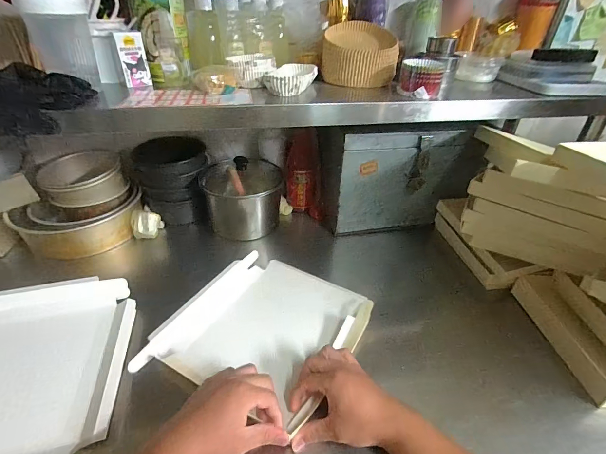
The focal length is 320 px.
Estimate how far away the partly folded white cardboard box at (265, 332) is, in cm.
54.9
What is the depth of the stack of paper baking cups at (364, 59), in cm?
66.2
